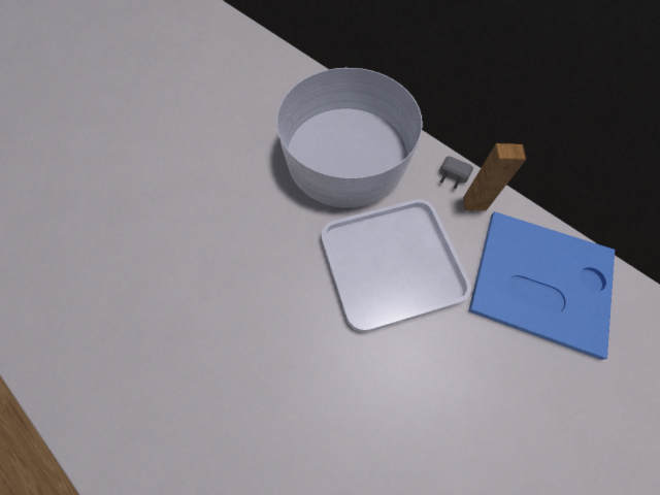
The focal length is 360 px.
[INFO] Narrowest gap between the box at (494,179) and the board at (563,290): 0.8 centimetres
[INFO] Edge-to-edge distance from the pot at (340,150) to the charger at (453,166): 4.4 centimetres
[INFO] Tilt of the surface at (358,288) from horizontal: 0 degrees
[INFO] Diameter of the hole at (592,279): 3.0 centimetres
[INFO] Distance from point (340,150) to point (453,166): 15.5 centimetres
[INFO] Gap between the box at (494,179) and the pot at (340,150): 7.9 centimetres
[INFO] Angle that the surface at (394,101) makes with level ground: 86 degrees
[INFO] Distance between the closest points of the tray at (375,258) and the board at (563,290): 0.6 centimetres
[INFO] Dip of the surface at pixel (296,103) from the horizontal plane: 86 degrees
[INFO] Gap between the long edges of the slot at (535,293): 3.2 centimetres
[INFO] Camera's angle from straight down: 25 degrees
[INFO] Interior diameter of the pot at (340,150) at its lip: 17.7 centimetres
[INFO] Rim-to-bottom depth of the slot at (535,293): 0.3 centimetres
